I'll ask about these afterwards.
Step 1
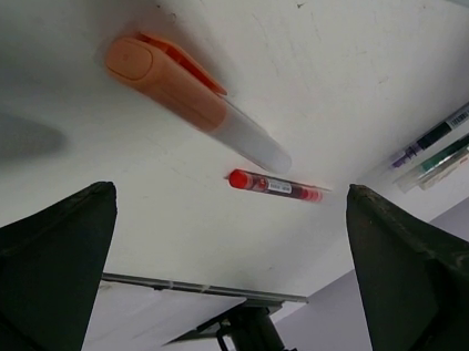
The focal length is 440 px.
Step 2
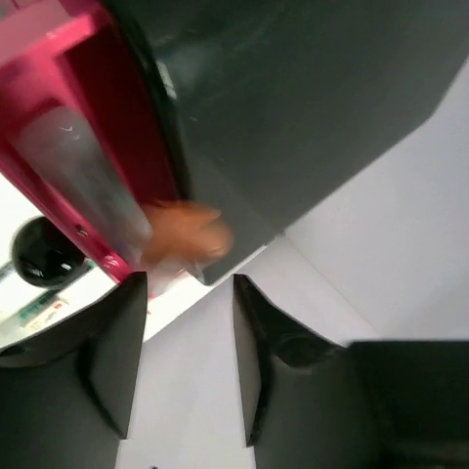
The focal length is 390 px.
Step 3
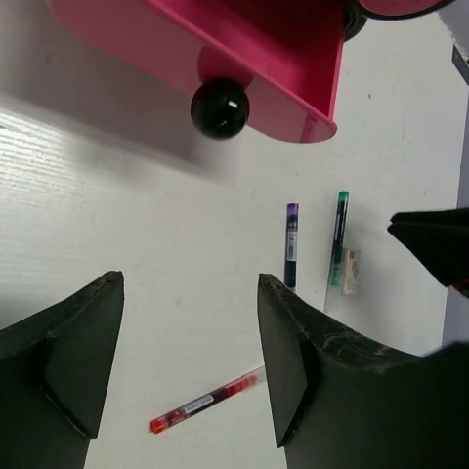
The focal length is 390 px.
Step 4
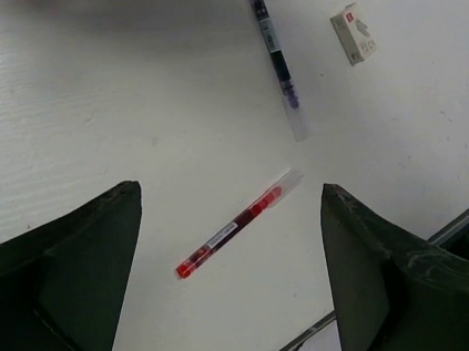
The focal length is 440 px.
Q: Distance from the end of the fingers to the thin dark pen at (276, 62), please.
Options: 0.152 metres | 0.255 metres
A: 0.255 metres
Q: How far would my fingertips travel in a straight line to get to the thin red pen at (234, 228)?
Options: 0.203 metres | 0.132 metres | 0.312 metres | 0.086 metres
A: 0.203 metres
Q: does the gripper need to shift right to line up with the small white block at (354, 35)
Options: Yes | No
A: Yes
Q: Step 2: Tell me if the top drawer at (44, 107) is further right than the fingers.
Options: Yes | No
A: No
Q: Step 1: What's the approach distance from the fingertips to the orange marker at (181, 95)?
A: 0.014 metres
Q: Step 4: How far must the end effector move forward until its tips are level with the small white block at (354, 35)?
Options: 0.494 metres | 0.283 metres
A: 0.283 metres
